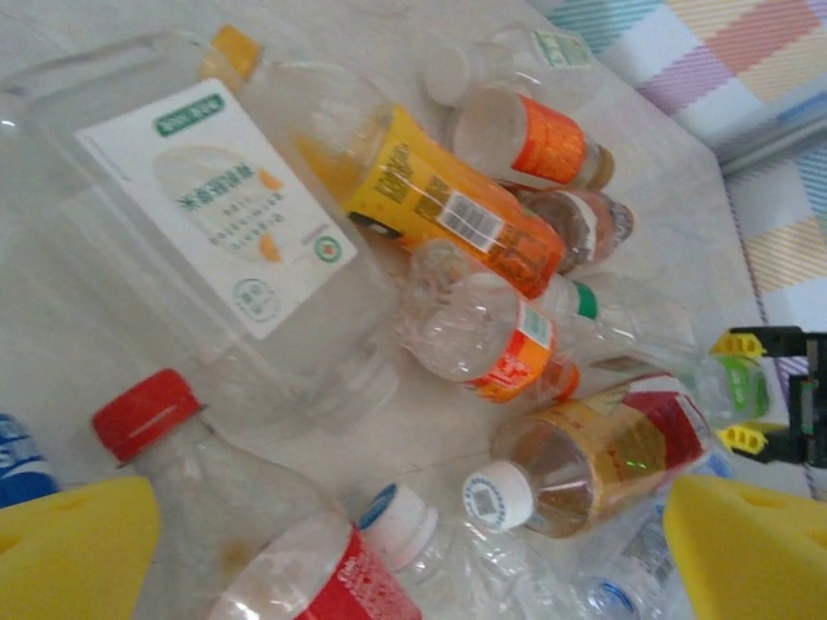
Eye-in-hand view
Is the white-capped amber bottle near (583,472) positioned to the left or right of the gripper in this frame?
In this image, the white-capped amber bottle near (583,472) sits on the gripper's right.
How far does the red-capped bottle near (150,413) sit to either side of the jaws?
Laterally, the red-capped bottle near (150,413) lies away from the gripper tips by 3.1 inches left.
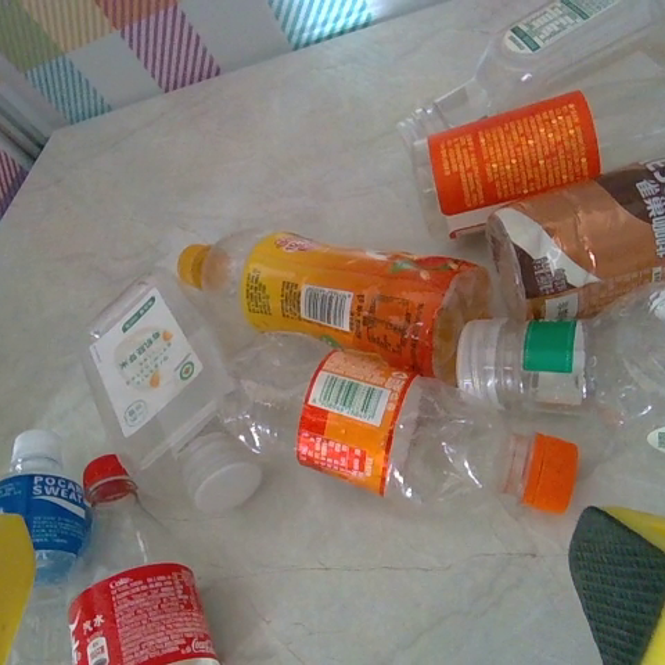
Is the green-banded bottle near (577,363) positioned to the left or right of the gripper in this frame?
In this image, the green-banded bottle near (577,363) sits on the gripper's right.
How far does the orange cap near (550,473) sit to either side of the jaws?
Laterally, the orange cap near (550,473) lies away from the gripper tips by 3.9 inches right.
